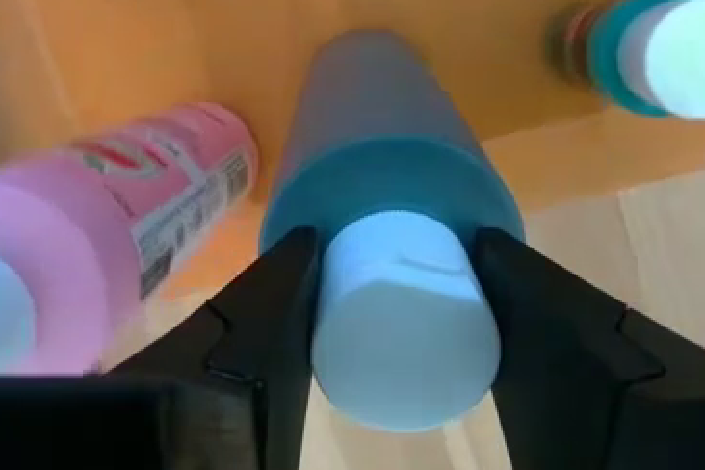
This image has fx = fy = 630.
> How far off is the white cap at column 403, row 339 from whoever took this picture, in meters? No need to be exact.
The white cap at column 403, row 339 sits 0.08 meters from the camera.
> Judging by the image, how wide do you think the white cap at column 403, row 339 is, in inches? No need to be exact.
The white cap at column 403, row 339 measures 1 inch across.
